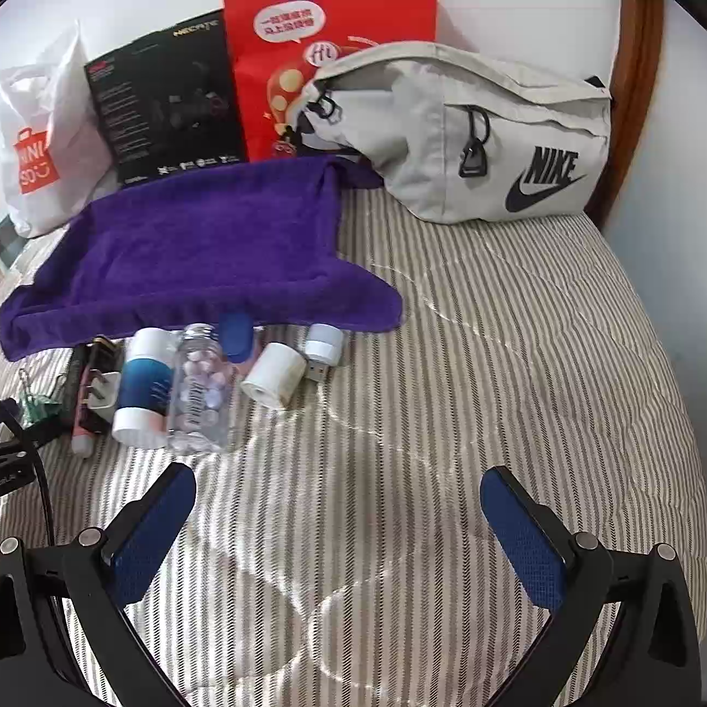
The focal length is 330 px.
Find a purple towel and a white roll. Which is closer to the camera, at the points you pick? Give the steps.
Purple towel: at (194, 246), depth ≈ 28.5 cm
White roll: at (276, 374), depth ≈ 18.9 cm
Depths: 18.9 < 28.5
Answer: white roll
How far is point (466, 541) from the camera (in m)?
0.16
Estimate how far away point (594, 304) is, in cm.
24.8
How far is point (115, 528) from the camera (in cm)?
6.6
